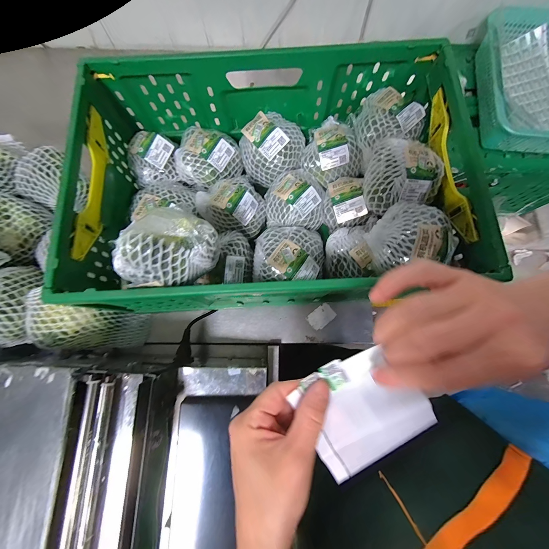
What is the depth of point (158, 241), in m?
0.257
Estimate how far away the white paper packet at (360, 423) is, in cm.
18.5
